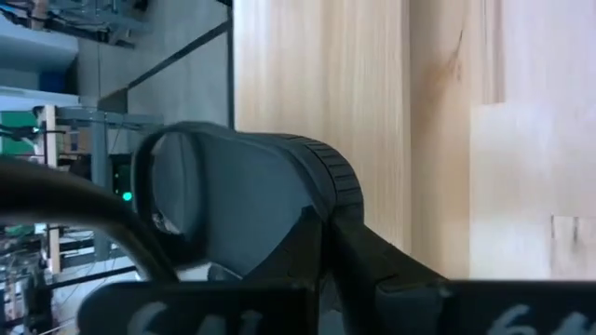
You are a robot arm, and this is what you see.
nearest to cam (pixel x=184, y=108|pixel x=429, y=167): Pixel x=429, y=167.
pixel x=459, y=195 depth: 0.21 meters.
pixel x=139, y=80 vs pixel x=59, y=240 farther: Pixel x=139, y=80.
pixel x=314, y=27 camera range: 0.24 meters.
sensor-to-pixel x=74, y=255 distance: 2.35 meters.
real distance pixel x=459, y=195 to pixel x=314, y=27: 0.17 meters.
